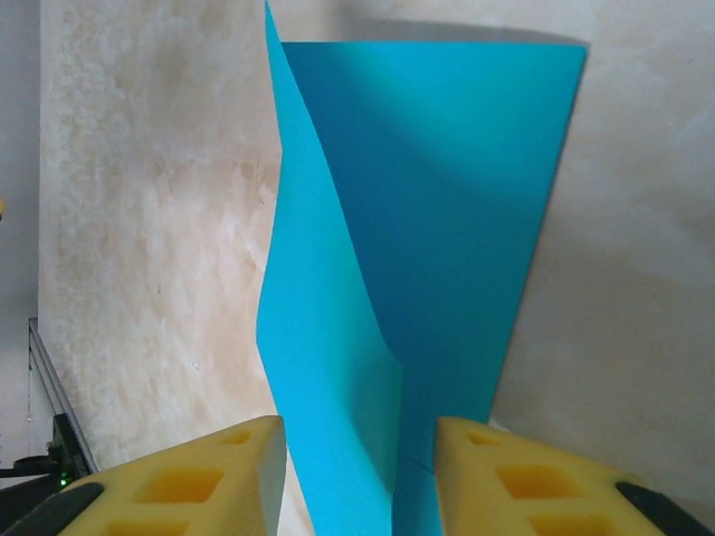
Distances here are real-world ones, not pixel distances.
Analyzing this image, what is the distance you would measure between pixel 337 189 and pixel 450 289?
0.045 meters

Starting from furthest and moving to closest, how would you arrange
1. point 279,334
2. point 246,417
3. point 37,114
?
point 37,114 → point 246,417 → point 279,334

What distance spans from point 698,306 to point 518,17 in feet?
0.221

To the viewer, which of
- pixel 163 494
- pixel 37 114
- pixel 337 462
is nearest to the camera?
pixel 163 494

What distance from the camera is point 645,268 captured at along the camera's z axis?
0.078 meters

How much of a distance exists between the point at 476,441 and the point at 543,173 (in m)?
0.054

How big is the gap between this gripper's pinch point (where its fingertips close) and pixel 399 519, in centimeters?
4.4

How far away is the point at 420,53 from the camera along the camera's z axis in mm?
105

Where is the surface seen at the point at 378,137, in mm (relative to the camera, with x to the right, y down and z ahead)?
(5, -36, 116)

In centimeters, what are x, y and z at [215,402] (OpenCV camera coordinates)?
(-6.6, 6.0, 20.3)

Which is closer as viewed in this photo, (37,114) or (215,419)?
(215,419)

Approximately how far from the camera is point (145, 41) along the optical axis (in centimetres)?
24.9

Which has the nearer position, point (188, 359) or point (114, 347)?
point (188, 359)

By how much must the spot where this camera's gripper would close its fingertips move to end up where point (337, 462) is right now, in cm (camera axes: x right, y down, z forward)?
(-0.7, 2.4, 4.4)

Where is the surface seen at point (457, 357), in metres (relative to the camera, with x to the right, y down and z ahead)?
(0.024, 0.020, 0.105)

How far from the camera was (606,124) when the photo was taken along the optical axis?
0.082 metres

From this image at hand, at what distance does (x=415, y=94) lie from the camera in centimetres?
10.7

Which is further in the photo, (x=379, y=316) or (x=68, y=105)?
(x=68, y=105)

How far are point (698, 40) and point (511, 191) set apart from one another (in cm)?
3.8

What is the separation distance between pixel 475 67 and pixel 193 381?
0.630 feet

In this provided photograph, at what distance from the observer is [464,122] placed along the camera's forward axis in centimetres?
10.0

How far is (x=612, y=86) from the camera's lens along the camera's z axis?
0.081 m

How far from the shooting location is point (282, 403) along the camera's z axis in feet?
0.526

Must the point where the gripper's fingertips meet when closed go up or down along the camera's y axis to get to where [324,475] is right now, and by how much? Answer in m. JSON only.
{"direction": "down", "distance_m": 0.031}

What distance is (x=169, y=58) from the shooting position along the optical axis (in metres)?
0.226

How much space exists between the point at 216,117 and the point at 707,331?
186 mm

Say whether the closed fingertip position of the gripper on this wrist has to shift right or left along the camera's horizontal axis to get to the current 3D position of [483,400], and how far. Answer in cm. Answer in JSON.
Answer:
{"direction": "right", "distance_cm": 2.8}
